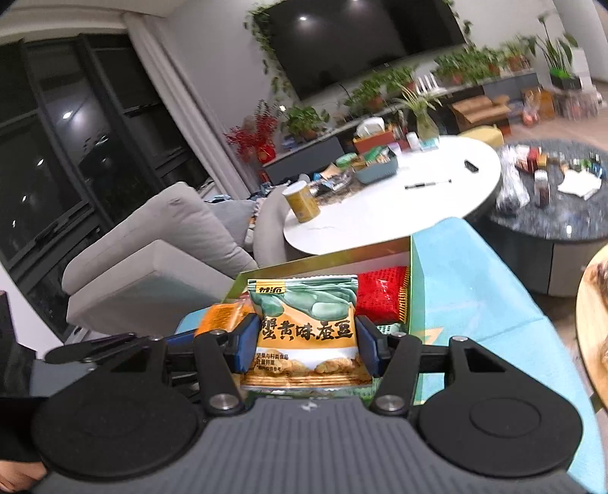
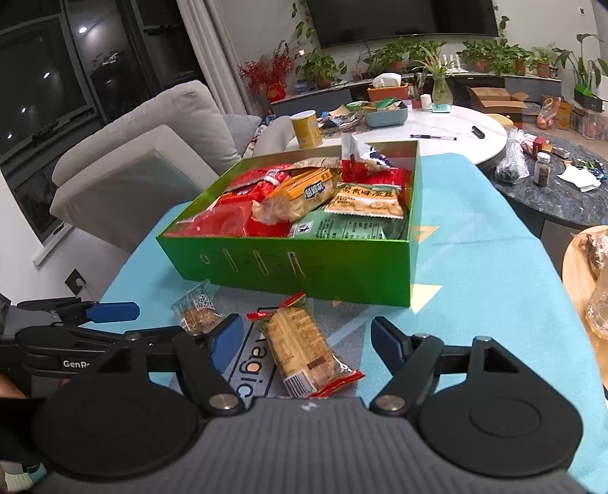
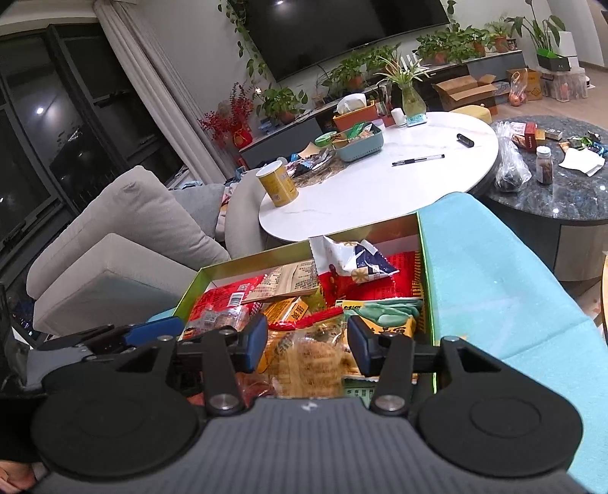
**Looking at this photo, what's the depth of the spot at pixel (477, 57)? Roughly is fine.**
1.6 meters

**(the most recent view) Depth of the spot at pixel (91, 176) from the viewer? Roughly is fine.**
1.3 meters

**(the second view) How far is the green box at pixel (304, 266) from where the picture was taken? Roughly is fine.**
0.2 meters

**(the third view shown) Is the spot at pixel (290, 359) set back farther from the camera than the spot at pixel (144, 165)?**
no

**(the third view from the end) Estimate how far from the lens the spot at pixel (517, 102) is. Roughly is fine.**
1.6 meters

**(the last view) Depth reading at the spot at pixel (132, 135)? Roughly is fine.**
1.7 meters

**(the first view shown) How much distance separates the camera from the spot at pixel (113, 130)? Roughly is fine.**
1.5 meters

